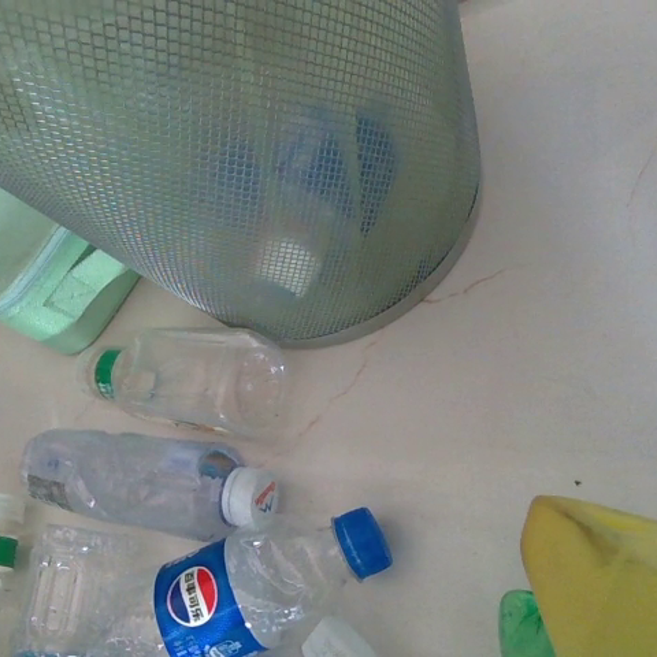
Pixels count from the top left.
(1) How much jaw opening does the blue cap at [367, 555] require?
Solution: 2.2 centimetres
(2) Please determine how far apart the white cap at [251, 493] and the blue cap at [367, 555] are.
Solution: 6.5 centimetres
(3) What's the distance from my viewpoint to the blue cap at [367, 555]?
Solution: 24.9 centimetres
